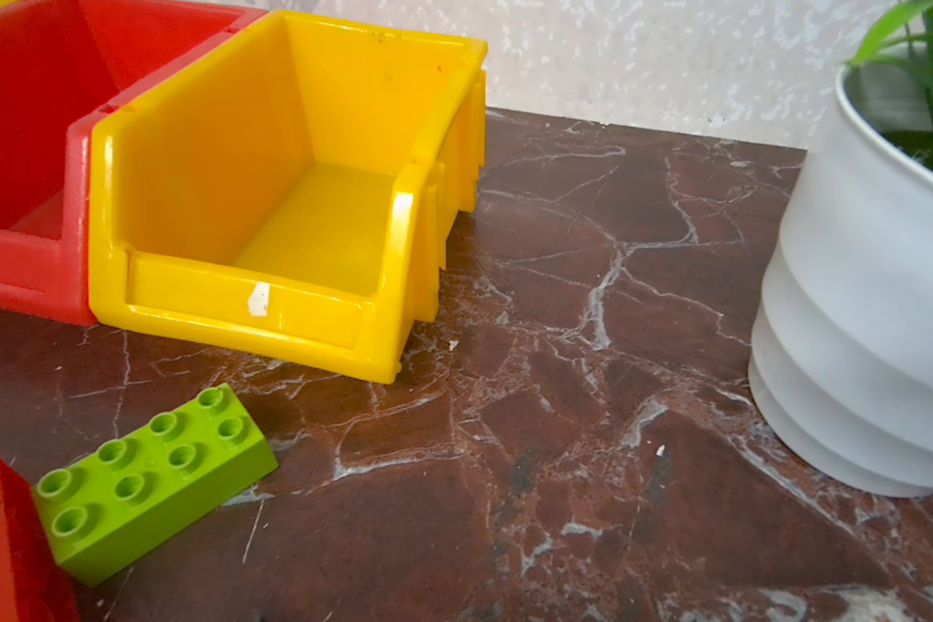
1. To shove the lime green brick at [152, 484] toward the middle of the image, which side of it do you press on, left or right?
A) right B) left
B
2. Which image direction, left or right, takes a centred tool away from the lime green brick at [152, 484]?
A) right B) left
A
